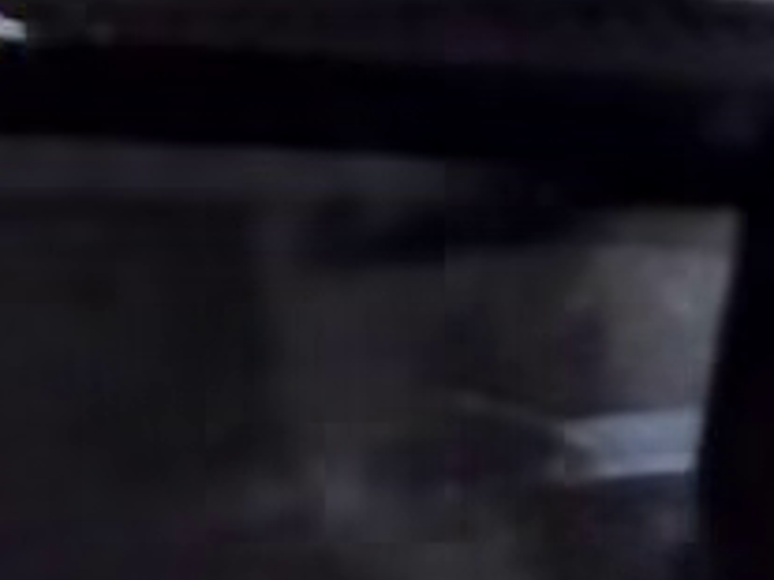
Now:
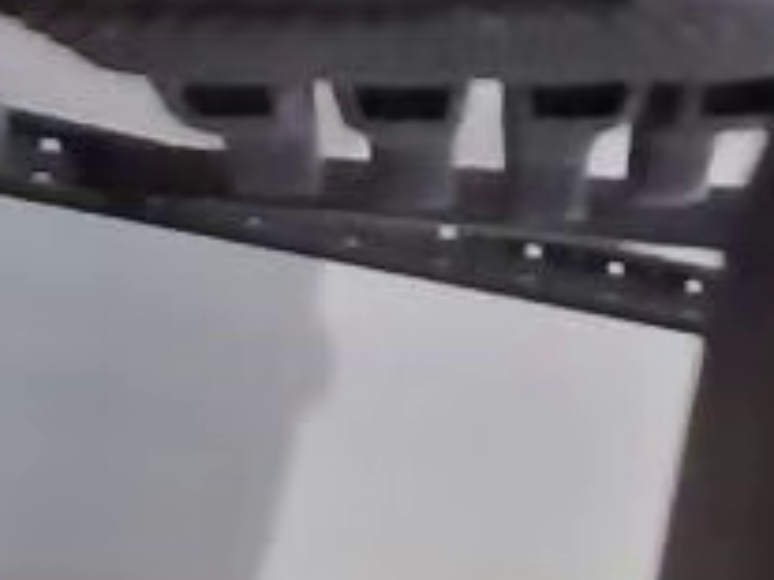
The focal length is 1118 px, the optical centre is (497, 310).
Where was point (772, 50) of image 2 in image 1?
on the gripper
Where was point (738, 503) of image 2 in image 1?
on the gripper
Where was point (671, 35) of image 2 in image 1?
on the gripper
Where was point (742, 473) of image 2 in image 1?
on the gripper
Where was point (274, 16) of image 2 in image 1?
on the gripper
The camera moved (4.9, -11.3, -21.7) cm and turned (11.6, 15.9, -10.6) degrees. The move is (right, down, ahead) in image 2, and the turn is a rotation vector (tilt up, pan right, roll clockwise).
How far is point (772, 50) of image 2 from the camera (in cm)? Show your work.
Match in image 1: it moves with the camera, so can't triangulate
Depth by eye ≈ 6.2 cm
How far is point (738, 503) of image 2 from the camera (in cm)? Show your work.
Match in image 1: it moves with the camera, so can't triangulate
Depth by eye ≈ 6.0 cm
